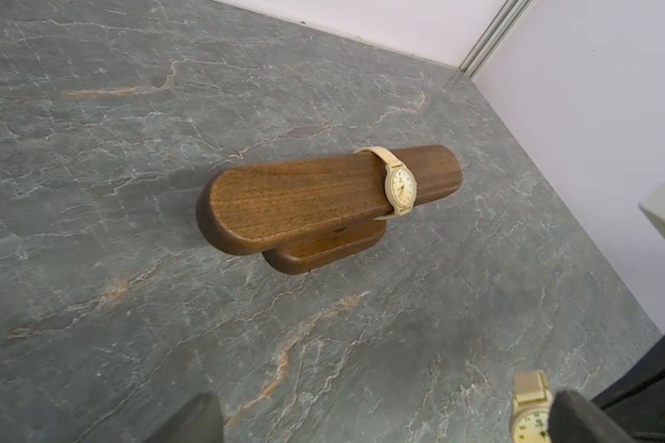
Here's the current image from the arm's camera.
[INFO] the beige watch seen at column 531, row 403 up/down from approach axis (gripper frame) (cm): down: 6
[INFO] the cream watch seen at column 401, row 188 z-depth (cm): 30
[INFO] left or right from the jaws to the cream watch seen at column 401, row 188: right
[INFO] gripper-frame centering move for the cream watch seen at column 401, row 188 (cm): right: 2 / down: 4
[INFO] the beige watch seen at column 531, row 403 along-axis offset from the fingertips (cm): 5
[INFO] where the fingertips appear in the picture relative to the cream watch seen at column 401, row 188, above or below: below
